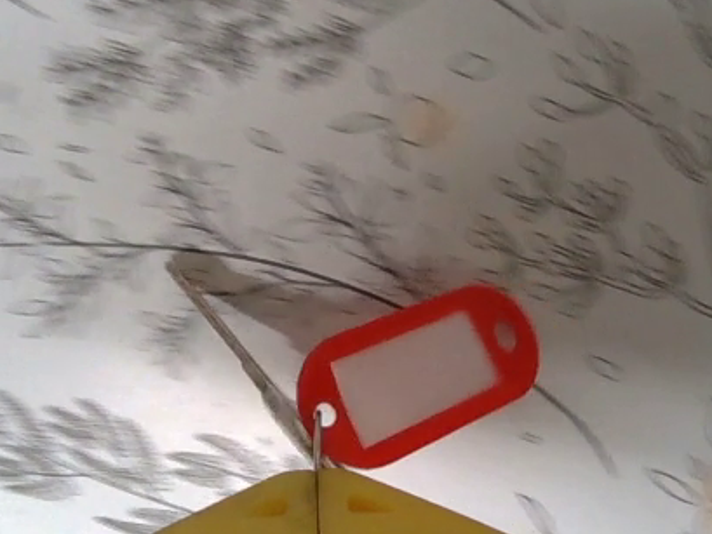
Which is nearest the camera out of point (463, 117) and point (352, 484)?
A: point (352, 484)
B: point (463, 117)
A
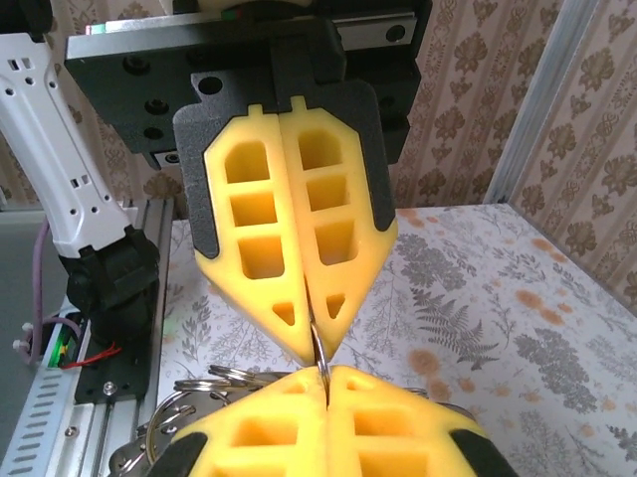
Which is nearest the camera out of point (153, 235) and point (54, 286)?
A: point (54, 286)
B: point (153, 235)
A
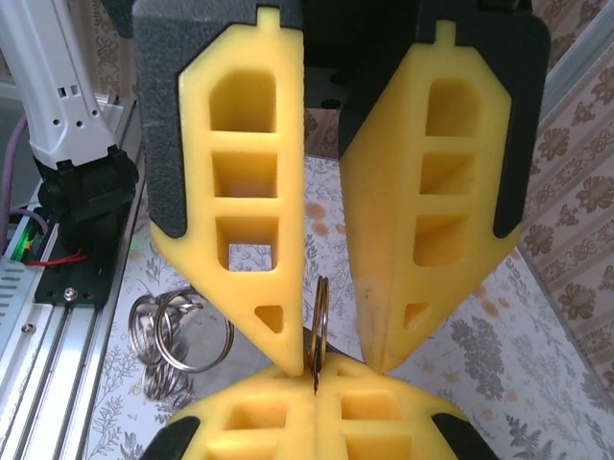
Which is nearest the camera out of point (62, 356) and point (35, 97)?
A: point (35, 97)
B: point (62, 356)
A
